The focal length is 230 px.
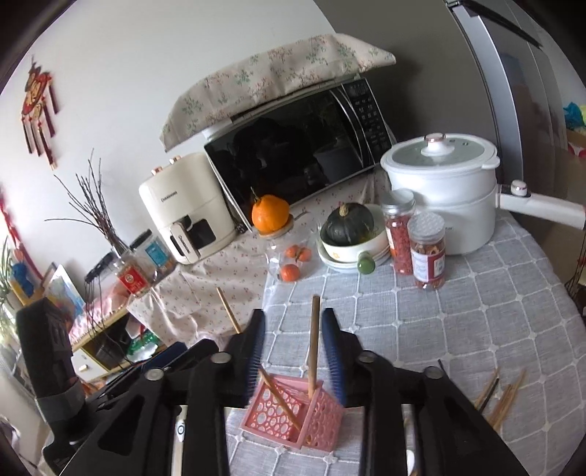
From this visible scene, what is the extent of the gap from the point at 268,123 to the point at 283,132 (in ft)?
0.133

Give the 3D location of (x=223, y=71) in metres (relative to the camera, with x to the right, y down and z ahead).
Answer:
(-0.158, -0.413, 0.353)

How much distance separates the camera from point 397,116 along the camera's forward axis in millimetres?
618

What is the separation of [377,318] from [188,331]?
2.090 ft

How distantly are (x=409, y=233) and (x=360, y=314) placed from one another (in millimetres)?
156

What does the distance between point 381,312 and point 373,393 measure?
308 millimetres

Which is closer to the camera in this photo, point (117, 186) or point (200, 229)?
point (200, 229)

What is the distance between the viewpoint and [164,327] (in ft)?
2.207

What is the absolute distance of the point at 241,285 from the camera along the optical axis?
0.665 metres

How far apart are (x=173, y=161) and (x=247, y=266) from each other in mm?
384

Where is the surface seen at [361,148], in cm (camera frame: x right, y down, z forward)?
(17.2, -28.0, 51.3)

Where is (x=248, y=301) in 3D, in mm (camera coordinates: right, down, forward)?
(-145, 138, 690)

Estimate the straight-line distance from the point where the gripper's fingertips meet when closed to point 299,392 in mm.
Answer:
158

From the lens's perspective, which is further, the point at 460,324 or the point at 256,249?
the point at 256,249

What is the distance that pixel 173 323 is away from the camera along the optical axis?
660 millimetres

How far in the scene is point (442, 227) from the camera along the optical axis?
262 mm

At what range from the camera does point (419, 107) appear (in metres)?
0.497

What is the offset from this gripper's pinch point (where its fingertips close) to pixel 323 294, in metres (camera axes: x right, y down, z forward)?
(0.056, 0.036, 0.305)

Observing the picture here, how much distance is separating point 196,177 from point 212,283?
313mm

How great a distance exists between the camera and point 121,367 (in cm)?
73.1

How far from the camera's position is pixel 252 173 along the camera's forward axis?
0.495 metres

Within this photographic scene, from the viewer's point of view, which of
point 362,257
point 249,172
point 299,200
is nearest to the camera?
point 362,257

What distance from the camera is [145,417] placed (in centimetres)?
4.7

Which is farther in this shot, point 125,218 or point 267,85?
point 125,218

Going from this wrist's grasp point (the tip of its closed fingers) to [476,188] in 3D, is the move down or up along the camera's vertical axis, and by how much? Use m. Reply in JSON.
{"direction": "up", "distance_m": 0.142}

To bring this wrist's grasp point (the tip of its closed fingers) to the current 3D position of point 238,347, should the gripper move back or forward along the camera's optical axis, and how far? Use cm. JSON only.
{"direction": "back", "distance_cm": 3.8}

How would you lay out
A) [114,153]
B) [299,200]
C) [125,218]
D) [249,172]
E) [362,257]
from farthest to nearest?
[125,218]
[114,153]
[299,200]
[249,172]
[362,257]
